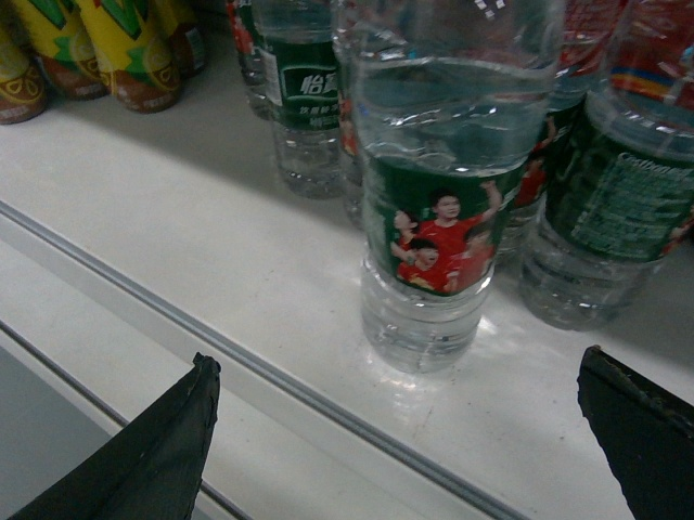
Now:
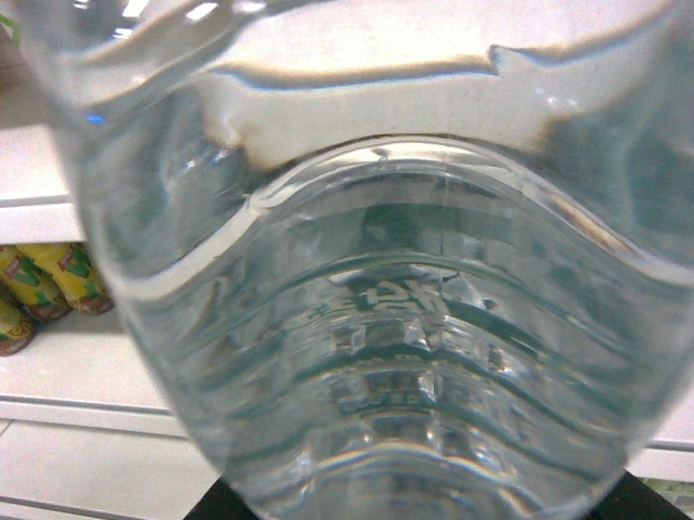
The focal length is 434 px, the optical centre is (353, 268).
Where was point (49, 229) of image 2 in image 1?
out of view
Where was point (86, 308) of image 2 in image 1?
[122, 92]
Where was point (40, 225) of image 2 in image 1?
out of view
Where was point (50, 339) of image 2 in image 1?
[60, 123]
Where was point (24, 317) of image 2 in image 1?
[30, 74]
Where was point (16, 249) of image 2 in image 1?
out of view
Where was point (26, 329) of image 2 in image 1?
[29, 94]
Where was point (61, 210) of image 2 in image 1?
out of view
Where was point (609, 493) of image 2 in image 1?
on the gripper
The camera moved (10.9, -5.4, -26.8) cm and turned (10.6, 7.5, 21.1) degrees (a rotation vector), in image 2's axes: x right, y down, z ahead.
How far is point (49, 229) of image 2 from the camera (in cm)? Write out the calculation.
Match in image 1: out of view, so can't triangulate
Depth by eye ≈ 30.0 cm
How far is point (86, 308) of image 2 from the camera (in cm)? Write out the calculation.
Match in image 1: (122, 92)
Lens distortion: small
Without the rotation = (122, 92) rotated by (-10.6, -7.5, -21.1) degrees = (18, 275)
Parallax in x = 18 - 86 = -68 px
Pixels from centre = 18 - 353 = -335 px
Depth = (focal length × move right - pixels from centre × move ahead) / parallax = (434 × 10.9 - (-335) × (-26.8)) / (-68) = (4730.6 - 8978) / (-68) = -4247.4 / (-68) = 62.5 cm
